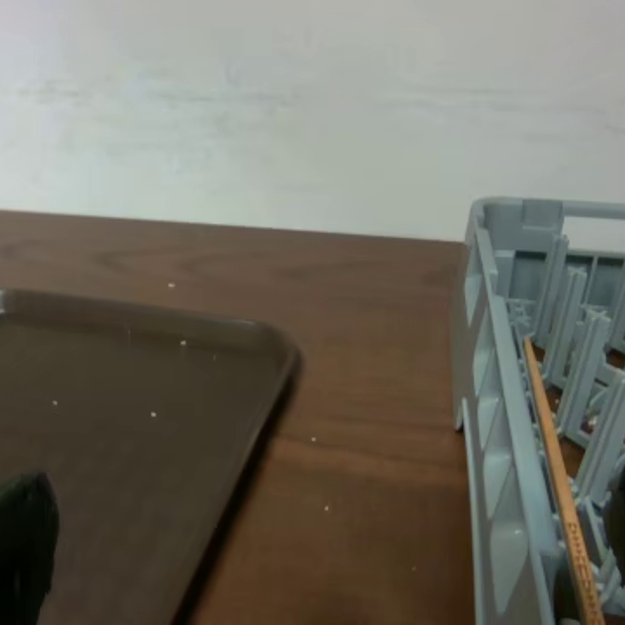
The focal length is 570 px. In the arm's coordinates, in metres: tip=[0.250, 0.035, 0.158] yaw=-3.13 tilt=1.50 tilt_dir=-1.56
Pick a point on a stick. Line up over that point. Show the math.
Stick: pixel (584, 596)
Spot straight below the gripper: below the image
Gap right in the image ≈ 0.067 m
Gap up in the image ≈ 0.027 m
Image right, in the arm's axes = (cos(yaw), sin(yaw)) = (cos(-3.13), sin(-3.13)) = (-1.000, -0.012)
Image up, in the arm's axes = (-sin(yaw), cos(yaw)) = (0.012, -1.000)
Move = gap right × image right + gap up × image up = 0.067 × (-1.000, -0.012) + 0.027 × (0.012, -1.000) = (-0.067, -0.028) m
Target = tip + move = (0.250, 0.035) + (-0.067, -0.028) = (0.183, 0.007) m
Length of the move = √((-0.067)² + (-0.028)²) = 0.073 m
Lined up already (within 0.02 m)? 0.073 ≥ 0.02, so no
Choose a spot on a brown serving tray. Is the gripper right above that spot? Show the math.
Brown serving tray: pixel (110, 393)
Spot straight below the gripper: below the image
Gap right in the image ≈ -0.149 m
Gap up in the image ≈ 0.240 m
Image right, in the arm's axes = (cos(yaw), sin(yaw)) = (cos(-3.13), sin(-3.13)) = (-1.000, -0.012)
Image up, in the arm's axes = (-sin(yaw), cos(yaw)) = (0.012, -1.000)
Move = gap right × image right + gap up × image up = -0.149 × (-1.000, -0.012) + 0.240 × (0.012, -1.000) = (0.152, -0.238) m
Target = tip + move = (0.250, 0.035) + (0.152, -0.238) = (0.402, -0.203) m
Length of the move = √(0.152² + (-0.238)²) = 0.282 m
Lined up (within 0.02 m)? 0.282 ≥ 0.02, so no
